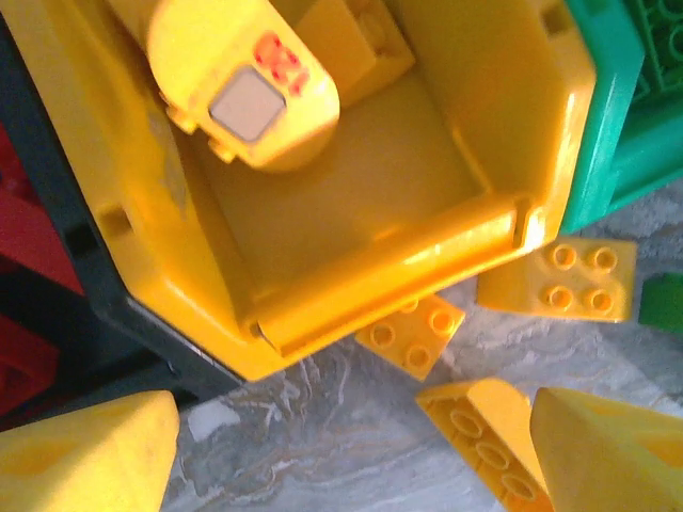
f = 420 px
Of the yellow bin at <385, 280> and the black bin at <160, 347>, the one nearer the lens is the black bin.
The spot at <537, 418> appears at a camera distance of 9.0cm.
The image puts the green bin at <613, 117> at a depth of 10.8cm.
Depth-wise, the spot at <651, 312> exceeds the spot at <448, 43> by 3.6cm.
